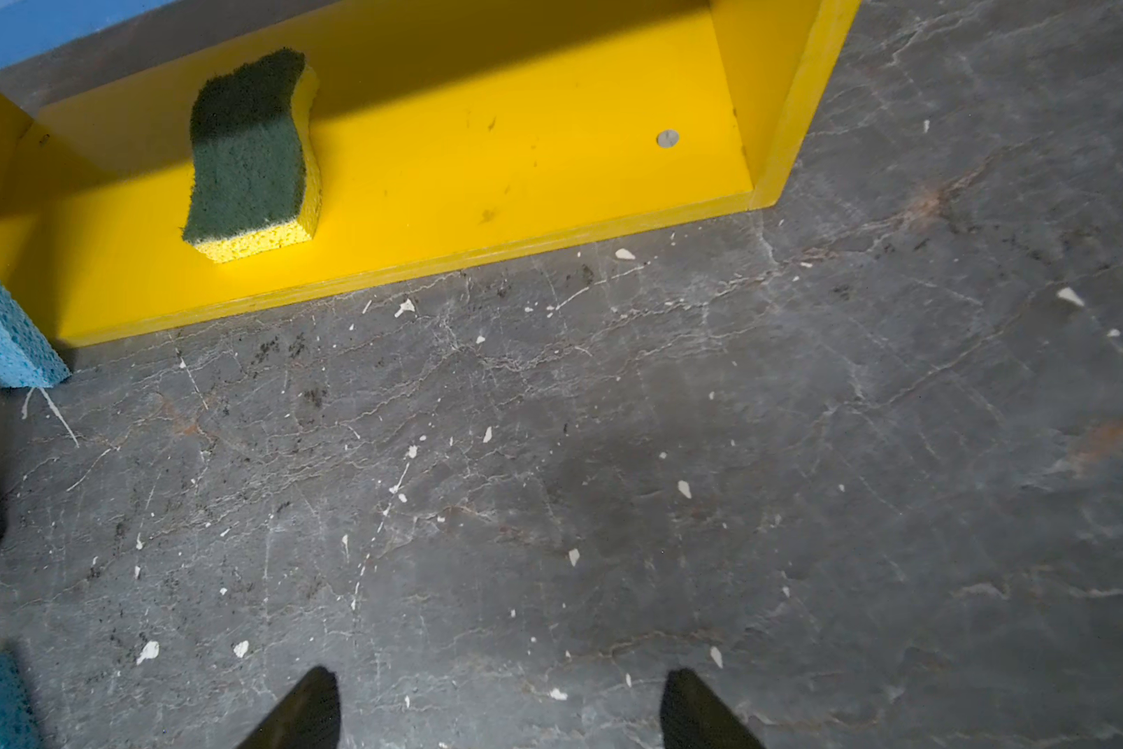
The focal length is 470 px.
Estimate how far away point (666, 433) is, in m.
0.195
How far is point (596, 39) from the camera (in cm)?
24.6
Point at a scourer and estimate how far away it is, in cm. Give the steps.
Location: (258, 176)
Edge pixels: (249, 254), (262, 58)
Apparent span = √((262 − 249)² + (254 − 58)²) = 196 px
Actual span ≈ 11.1 cm
Depth = focal length × actual span ÷ apparent span = 470 × 11.1 ÷ 196 = 26.6 cm
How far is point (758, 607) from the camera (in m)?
0.170
